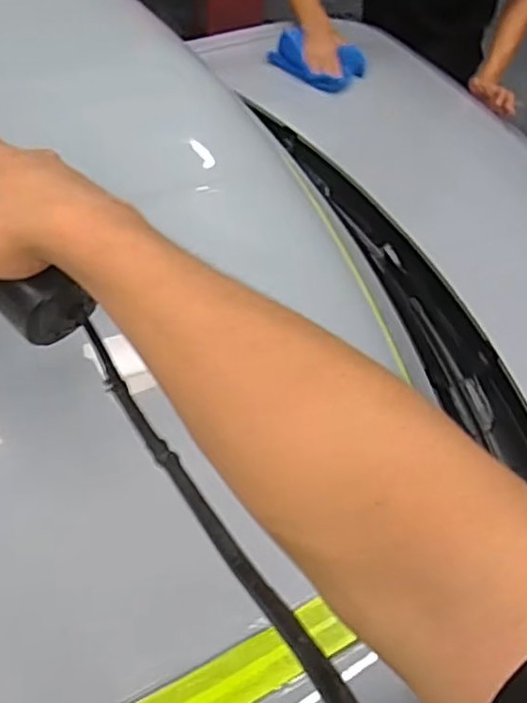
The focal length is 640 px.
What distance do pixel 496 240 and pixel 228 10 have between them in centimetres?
182.6

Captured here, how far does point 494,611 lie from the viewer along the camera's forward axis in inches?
7.74

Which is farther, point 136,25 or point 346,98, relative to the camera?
point 346,98

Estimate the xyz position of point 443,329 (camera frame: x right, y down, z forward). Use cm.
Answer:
(31.8, -3.8, 116.6)

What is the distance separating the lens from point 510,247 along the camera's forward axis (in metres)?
1.37

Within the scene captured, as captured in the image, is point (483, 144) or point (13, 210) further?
point (483, 144)

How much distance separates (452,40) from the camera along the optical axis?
1.74 m

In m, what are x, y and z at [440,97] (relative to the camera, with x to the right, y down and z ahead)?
(0.375, -0.545, 1.419)

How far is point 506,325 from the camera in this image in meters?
1.40

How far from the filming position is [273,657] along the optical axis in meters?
0.38

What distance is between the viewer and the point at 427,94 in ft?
4.66

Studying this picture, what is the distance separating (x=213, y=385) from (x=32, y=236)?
4.87 inches

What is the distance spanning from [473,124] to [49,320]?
1259 mm

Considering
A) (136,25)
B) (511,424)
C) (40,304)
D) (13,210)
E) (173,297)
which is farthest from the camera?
(511,424)

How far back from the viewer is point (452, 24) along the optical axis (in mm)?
1698

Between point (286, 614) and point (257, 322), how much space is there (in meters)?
0.11

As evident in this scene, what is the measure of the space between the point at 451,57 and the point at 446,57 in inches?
0.73

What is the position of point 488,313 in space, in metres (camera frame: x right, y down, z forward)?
(0.482, -0.081, 1.420)

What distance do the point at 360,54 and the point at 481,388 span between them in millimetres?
789

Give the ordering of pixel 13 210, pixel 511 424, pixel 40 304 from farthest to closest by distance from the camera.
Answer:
pixel 511 424
pixel 40 304
pixel 13 210

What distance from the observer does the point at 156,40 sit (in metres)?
0.78

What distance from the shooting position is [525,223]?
134.9 cm

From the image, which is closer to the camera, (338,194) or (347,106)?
(338,194)
